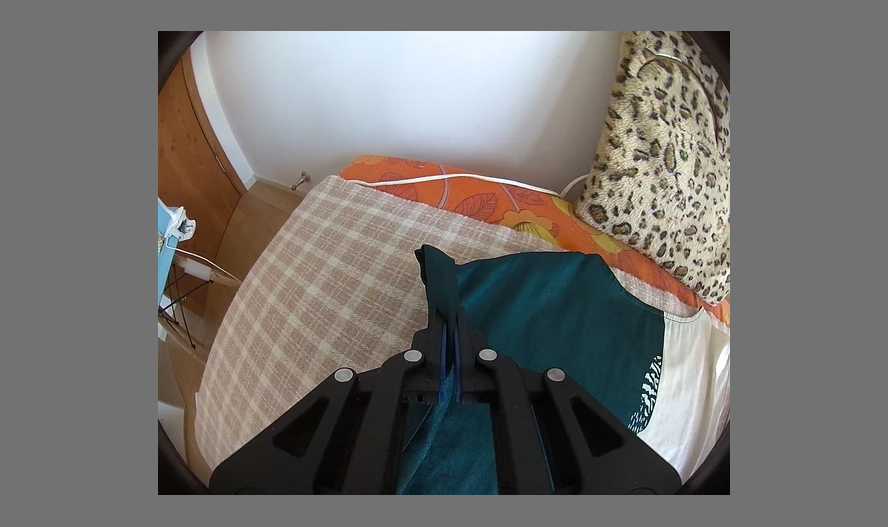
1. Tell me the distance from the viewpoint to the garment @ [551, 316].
Maybe 16.1 centimeters.
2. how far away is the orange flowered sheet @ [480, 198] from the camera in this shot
Roughly 24.8 centimeters from the viewpoint.
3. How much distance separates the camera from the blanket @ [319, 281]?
The blanket @ [319, 281] sits about 19.2 centimeters away.
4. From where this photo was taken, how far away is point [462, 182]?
The camera is 26.4 centimeters from point [462, 182].
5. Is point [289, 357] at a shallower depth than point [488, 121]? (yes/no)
Yes
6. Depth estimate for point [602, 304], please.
That's 16.1 centimeters.
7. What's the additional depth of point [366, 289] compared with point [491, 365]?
Around 11.4 centimeters deeper.
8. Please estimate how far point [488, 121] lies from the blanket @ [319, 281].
Estimated: 29.3 centimeters.
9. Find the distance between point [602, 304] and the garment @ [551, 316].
That's roughly 5.6 centimeters.
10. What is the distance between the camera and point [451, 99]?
Approximately 25.9 centimeters.
